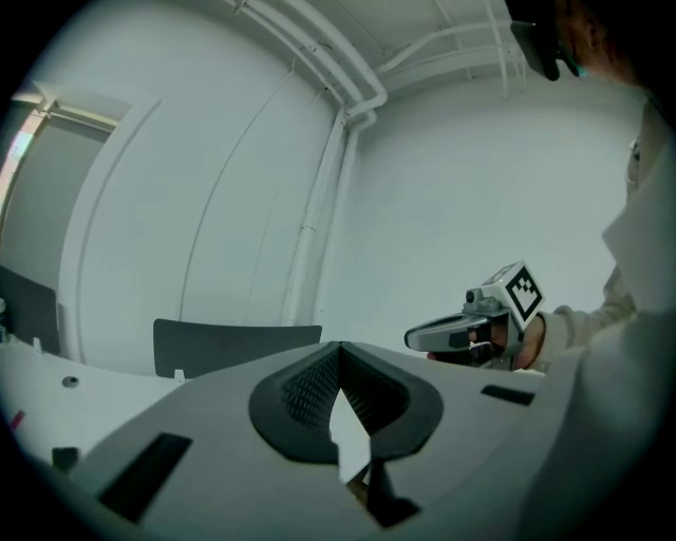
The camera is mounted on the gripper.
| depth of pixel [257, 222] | 748 mm |
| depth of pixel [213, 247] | 602 mm |
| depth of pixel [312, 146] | 959 mm |
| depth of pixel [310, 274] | 987 mm |
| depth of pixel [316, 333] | 913 mm |
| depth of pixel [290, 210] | 896 mm |
